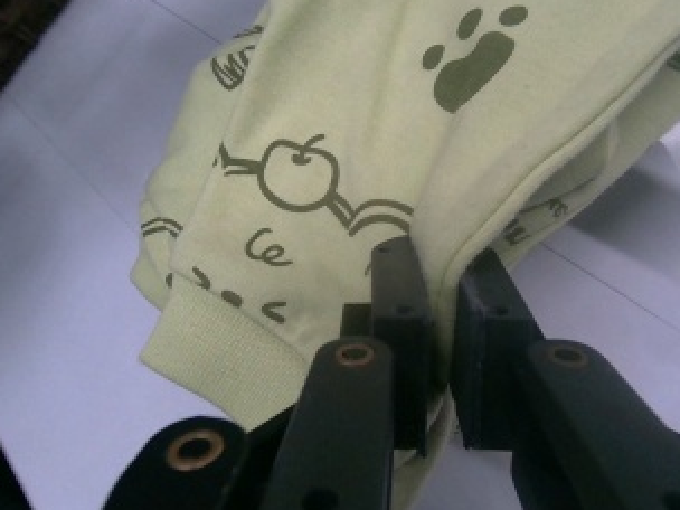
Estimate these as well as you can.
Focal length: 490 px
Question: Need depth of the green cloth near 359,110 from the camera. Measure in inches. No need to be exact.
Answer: 4 in, roughly.

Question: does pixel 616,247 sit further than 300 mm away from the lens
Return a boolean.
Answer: false

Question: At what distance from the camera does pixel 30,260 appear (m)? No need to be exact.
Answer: Pixel 30,260 sits about 0.25 m away.

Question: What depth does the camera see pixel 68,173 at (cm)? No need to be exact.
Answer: Estimated at 26 cm.

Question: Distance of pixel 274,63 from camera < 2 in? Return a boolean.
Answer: false

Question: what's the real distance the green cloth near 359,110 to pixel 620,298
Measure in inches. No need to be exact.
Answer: roughly 4 in

